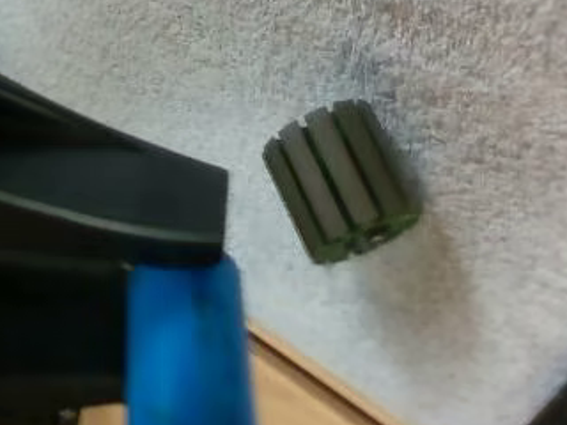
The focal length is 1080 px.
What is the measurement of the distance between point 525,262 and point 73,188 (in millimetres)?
208

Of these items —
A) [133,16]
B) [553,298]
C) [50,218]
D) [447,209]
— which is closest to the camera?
[50,218]

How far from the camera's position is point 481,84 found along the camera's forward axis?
343mm

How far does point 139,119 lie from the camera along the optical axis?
0.46 meters

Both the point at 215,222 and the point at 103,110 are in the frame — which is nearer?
the point at 215,222

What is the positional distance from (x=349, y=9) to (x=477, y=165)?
0.242ft

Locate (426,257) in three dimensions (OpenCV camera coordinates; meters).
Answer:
(0.047, 0.015, 0.361)

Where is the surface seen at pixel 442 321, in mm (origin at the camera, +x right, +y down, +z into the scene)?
(52, 36, 358)

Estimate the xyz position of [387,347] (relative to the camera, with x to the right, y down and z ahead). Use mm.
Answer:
(36, 47, 374)

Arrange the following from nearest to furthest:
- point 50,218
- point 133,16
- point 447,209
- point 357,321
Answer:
point 50,218 → point 447,209 → point 357,321 → point 133,16

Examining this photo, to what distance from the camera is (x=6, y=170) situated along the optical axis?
0.16 meters

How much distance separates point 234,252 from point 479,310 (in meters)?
0.11

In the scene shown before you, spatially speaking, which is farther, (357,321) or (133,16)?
(133,16)

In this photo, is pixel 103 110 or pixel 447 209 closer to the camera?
pixel 447 209

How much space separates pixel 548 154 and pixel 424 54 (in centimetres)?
5.5

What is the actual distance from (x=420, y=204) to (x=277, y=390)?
102 millimetres

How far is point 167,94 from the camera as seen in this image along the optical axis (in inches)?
17.52

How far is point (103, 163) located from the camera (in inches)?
6.56

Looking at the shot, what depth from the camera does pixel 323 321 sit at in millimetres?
394

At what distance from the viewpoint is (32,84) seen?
511mm

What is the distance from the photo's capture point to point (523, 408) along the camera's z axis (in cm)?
33.9

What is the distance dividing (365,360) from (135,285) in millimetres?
230

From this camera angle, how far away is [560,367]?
0.33 meters
